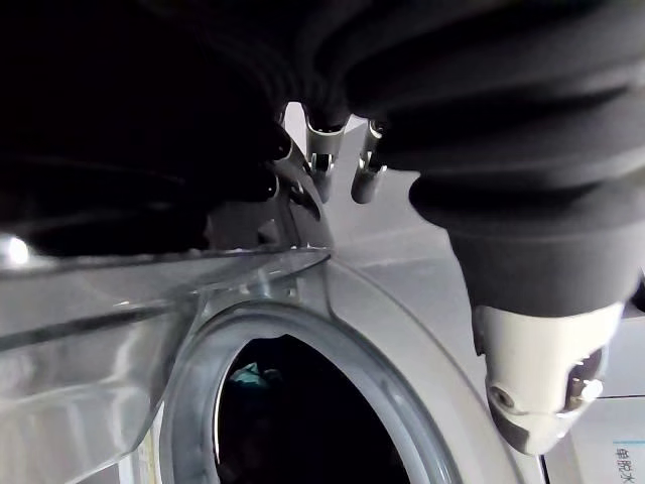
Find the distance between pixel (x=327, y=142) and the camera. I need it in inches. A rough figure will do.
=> From the lens, pixel (x=327, y=142) is about 5 inches away.
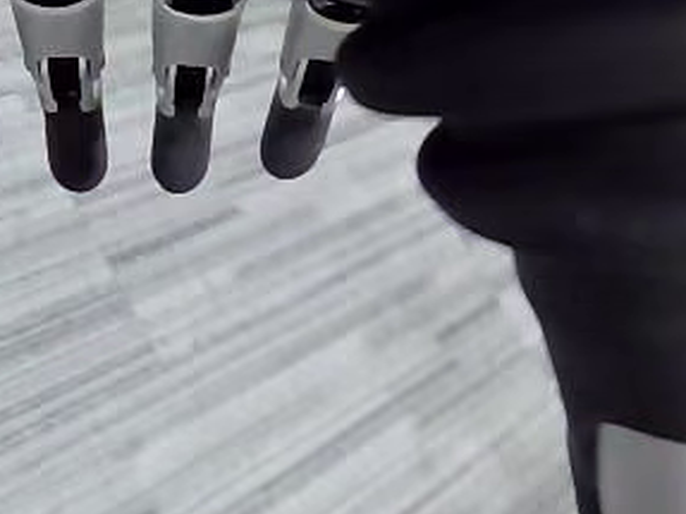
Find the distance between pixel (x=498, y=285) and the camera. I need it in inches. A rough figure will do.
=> From the lens, pixel (x=498, y=285) is about 38 inches away.
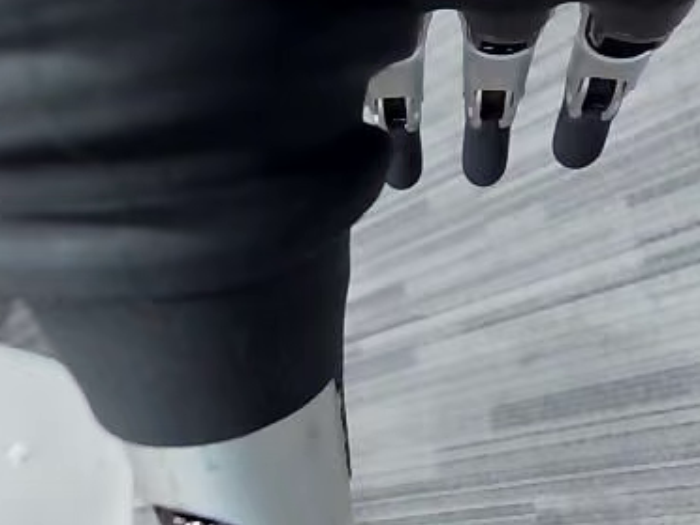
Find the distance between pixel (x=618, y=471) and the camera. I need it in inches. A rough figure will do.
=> From the lens, pixel (x=618, y=471) is about 22 inches away.
